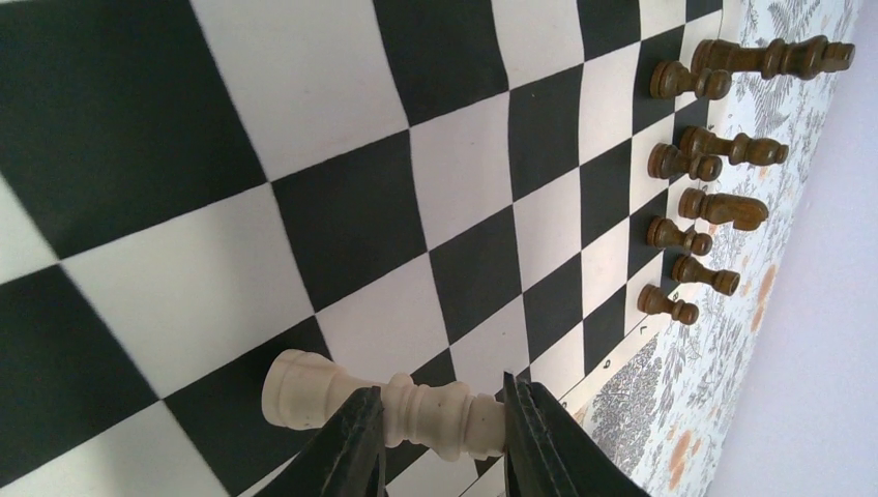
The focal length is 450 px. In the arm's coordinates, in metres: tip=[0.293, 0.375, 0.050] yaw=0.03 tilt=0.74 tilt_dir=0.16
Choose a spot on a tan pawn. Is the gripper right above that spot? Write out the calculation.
Tan pawn: pixel (686, 273)
Spot straight below the gripper: (450, 410)
Offset right in the picture ≈ 0.206 m
Offset up in the picture ≈ -0.037 m (as if seen from straight overhead; perspective puts the point's pixel above the landing spot)
Picture right, in the arm's axes = (cos(yaw), sin(yaw)) = (cos(0.03), sin(0.03)) = (1.000, 0.030)
Picture up, in the arm's axes = (-sin(yaw), cos(yaw)) = (-0.030, 1.000)
Move = offset right × picture right + offset up × picture up = 0.206 × (1.000, 0.030) + (-0.037) × (-0.030, 1.000) = (0.207, -0.031) m
New position = tip + move = (0.293, 0.375) + (0.207, -0.031) = (0.500, 0.344) m
Distance to move = √(0.207² + (-0.031)²) = 0.209 m
Lined up (within 0.02 m)? 0.209 ≥ 0.02, so no
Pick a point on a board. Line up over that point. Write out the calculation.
Board: pixel (333, 178)
Spot straight below the gripper: (450, 410)
Offset right in the picture ≈ -0.003 m
Offset up in the picture ≈ 0.046 m
Picture right, in the arm's axes = (cos(yaw), sin(yaw)) = (cos(0.03), sin(0.03)) = (1.000, 0.030)
Picture up, in the arm's axes = (-sin(yaw), cos(yaw)) = (-0.030, 1.000)
Move = offset right × picture right + offset up × picture up = -0.003 × (1.000, 0.030) + 0.046 × (-0.030, 1.000) = (-0.004, 0.046) m
New position = tip + move = (0.293, 0.375) + (-0.004, 0.046) = (0.289, 0.421) m
Distance to move = √((-0.004)² + 0.046²) = 0.046 m
Lined up to begin with (within 0.02 m)? 0.046 ≥ 0.02, so no
